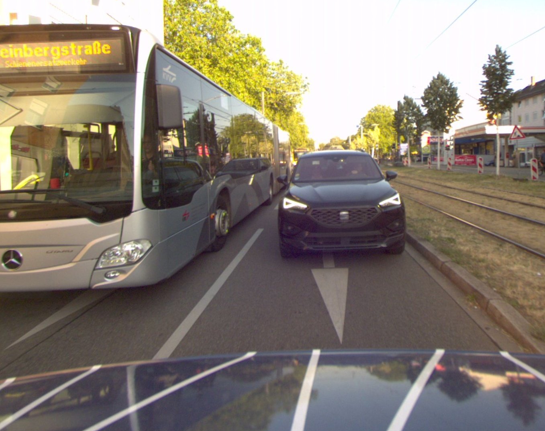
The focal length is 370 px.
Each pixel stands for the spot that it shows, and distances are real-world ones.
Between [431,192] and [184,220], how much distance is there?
458 inches

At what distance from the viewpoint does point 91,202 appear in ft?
12.4

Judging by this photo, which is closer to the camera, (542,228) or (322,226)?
(322,226)

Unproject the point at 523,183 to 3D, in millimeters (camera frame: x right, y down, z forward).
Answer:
(11574, -1418, 15513)

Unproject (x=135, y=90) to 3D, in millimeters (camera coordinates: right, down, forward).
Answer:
(-1307, -1221, 3603)

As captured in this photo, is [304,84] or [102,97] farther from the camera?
[304,84]

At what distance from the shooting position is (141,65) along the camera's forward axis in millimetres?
3739

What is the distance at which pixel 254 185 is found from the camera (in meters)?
9.12

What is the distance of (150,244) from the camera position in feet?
12.5

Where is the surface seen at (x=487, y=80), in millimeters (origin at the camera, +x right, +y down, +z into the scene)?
(12079, -7504, 18422)

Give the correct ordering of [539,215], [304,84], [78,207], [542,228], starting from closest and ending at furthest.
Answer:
[78,207] < [542,228] < [539,215] < [304,84]

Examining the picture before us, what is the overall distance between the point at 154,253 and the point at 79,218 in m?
0.74

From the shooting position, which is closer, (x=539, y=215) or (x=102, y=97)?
(x=102, y=97)

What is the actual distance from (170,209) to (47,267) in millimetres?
1163

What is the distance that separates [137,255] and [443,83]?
30.4m

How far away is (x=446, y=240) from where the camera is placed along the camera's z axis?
6.01 m

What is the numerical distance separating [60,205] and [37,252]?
1.92 ft

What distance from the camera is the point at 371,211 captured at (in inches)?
194

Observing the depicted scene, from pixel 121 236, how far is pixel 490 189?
1483cm

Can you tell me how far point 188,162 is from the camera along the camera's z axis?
475cm

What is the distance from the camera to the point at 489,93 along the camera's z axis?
18557 mm

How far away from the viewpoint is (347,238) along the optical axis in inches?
187

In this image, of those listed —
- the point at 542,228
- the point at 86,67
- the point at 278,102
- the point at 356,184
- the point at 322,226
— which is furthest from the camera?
the point at 278,102
